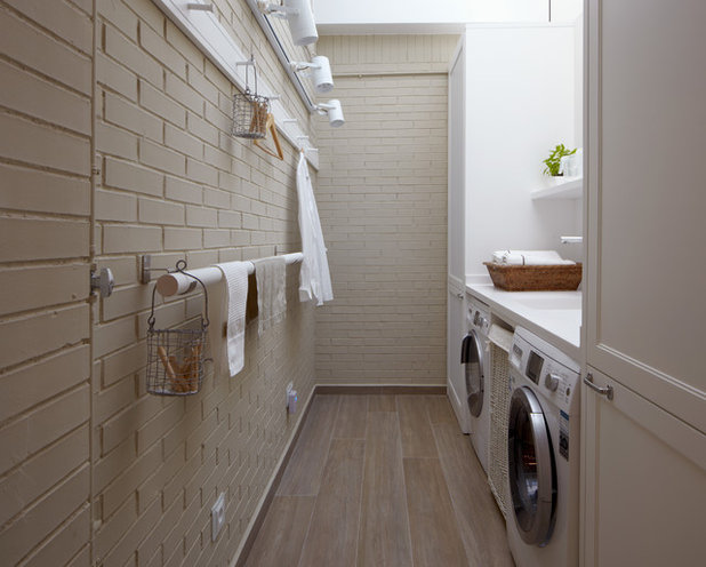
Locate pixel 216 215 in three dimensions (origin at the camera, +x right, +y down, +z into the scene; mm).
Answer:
(-426, -212, 1500)

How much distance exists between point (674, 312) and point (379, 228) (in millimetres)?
3052

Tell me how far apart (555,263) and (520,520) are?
1.46 m

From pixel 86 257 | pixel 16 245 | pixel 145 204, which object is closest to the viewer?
pixel 16 245

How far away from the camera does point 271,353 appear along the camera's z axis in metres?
2.30

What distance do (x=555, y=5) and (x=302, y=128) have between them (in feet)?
6.49

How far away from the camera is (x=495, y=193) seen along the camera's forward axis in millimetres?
2982

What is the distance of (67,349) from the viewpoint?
2.32 feet

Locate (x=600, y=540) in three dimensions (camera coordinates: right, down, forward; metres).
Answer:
(0.60, 0.62, 1.16)

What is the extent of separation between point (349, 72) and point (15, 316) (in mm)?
3584

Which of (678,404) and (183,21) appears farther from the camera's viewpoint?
(183,21)

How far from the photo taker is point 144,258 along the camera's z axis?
104 centimetres

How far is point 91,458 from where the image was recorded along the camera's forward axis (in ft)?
2.67

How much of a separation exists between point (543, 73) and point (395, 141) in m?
1.21

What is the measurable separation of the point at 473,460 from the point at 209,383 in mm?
1781

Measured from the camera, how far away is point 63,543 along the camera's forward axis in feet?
2.26

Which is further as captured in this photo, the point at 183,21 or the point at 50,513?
the point at 183,21

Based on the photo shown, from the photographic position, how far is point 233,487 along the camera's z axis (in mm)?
1713

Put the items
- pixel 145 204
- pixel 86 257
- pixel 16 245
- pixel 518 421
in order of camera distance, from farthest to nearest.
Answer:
pixel 518 421 > pixel 145 204 > pixel 86 257 > pixel 16 245

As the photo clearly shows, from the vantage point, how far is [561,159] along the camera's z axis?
9.14 ft

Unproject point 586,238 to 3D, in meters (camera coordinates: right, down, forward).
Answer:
(0.61, -0.12, 1.26)

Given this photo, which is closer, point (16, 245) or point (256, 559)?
point (16, 245)

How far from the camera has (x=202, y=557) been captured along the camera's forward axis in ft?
4.67
